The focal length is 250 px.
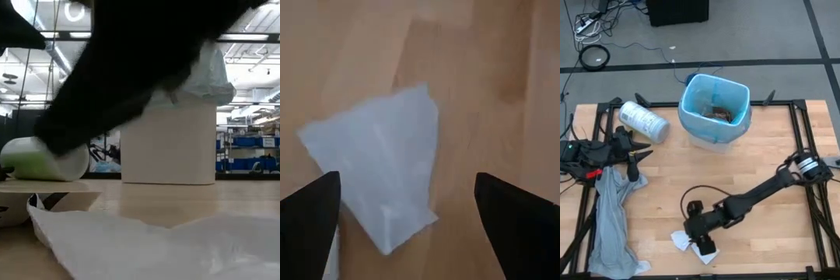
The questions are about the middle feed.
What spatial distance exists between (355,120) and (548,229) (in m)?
0.118

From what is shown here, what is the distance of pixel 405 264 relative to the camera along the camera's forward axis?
132 mm

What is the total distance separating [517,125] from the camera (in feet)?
0.543

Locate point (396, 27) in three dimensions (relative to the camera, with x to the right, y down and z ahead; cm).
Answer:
(-1.8, -8.2, 18.3)

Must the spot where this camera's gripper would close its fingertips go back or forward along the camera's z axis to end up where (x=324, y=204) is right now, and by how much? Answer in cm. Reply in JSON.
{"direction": "back", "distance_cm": 2.8}

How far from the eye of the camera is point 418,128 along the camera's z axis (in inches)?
6.19

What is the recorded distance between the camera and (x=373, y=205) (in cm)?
13.8

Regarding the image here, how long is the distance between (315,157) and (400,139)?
52 millimetres

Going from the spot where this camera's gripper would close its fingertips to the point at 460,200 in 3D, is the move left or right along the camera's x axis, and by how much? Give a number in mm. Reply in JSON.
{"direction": "right", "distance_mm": 29}

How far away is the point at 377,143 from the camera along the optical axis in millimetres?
151

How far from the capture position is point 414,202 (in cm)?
14.3

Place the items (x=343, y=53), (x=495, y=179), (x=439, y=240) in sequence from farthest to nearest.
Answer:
(x=343, y=53) > (x=439, y=240) > (x=495, y=179)

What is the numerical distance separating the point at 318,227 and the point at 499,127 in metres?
0.124

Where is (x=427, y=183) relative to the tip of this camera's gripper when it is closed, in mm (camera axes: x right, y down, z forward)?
(10, 6, 38)

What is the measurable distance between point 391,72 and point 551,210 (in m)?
0.127

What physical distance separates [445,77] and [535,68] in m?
0.060

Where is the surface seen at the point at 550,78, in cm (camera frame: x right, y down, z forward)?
(8.4, -4.0, 17.9)

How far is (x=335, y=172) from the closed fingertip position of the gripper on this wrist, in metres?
0.031

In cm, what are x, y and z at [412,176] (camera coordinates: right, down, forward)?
(-0.5, 2.1, 14.7)

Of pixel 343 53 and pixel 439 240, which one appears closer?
pixel 439 240

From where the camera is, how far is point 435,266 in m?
0.134

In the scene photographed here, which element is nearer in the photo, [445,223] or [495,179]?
[495,179]

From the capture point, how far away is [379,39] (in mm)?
178

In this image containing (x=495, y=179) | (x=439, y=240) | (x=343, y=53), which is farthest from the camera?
(x=343, y=53)

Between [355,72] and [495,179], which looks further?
[355,72]

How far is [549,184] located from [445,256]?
72 millimetres

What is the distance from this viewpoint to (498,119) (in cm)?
16.6
